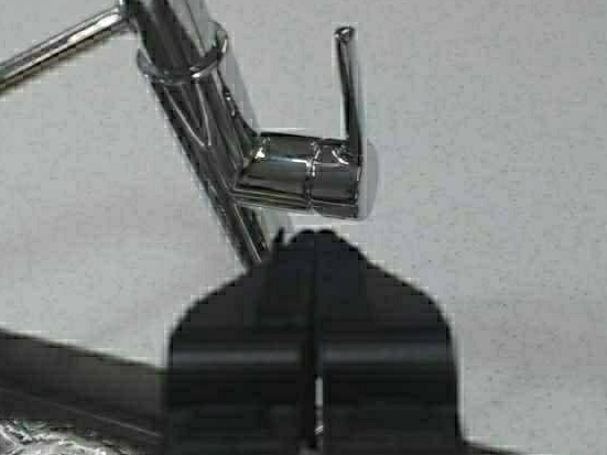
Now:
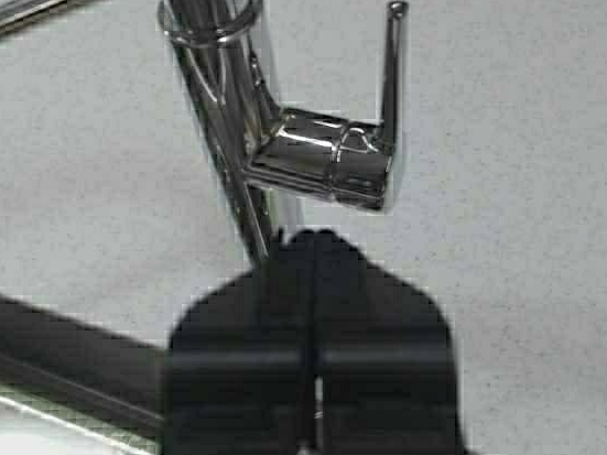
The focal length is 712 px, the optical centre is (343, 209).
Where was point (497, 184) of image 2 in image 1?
[486, 189]
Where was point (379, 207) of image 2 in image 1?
[355, 215]
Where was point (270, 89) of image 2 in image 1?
[245, 117]
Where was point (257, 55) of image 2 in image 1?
[230, 89]
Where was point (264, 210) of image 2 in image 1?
[256, 227]
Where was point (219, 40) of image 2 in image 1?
[193, 76]
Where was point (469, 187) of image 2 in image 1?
[460, 195]
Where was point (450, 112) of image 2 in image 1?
[436, 126]
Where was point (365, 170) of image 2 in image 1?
[337, 181]
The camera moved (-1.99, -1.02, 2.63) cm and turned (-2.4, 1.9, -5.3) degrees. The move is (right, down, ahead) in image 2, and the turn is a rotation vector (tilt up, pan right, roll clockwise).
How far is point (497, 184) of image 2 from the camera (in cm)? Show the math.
Same point in image 1: (486, 189)
Lens distortion: small
With the camera's turn undone = (486, 189) rotated by (2.4, -1.9, 5.3) degrees = (464, 172)
Shift in x = 464 − 497 = -33 px
Pixels from centre = 464 − 343 = 121 px
Depth = (focal length × move right − pixels from centre × move ahead) ÷ shift = (712 × (-1.99) − 121 × 2.63) ÷ (-33) = (-1416.88 − 318.23) ÷ (-33) = -1735.11 ÷ (-33) = 52.6 cm
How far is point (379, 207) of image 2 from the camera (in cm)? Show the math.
Same point in image 1: (355, 215)
Lens distortion: small
With the camera's turn undone = (355, 215) rotated by (2.4, -1.9, 5.3) degrees = (332, 185)
Shift in x = 332 − 379 = -47 px
Pixels from centre = 332 − 343 = -11 px
Depth = (focal length × move right − pixels from centre × move ahead) ÷ shift = (712 × (-1.99) − (-11) × 2.63) ÷ (-47) = (-1416.88 − (-28.93)) ÷ (-47) = -1387.95 ÷ (-47) = 29.5 cm
